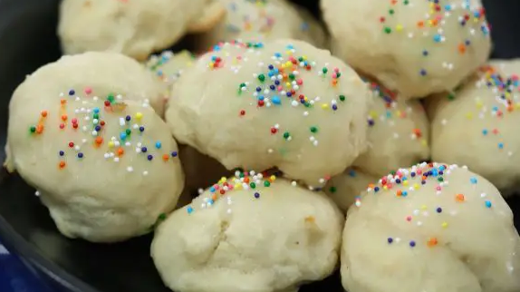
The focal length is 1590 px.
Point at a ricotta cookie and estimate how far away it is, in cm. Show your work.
Position in the image: (272, 108)
Edge pixels: (171, 95), (366, 121)
Size in the image = √((366 − 171)² + (121 − 95)²) = 197 px
True size ≈ 5.2 cm
Distance = focal length × true size ÷ size in the image = 1590 × 5.2 ÷ 197 = 42.0 cm
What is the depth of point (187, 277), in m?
0.41
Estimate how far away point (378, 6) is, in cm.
44.8
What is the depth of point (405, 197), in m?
0.41
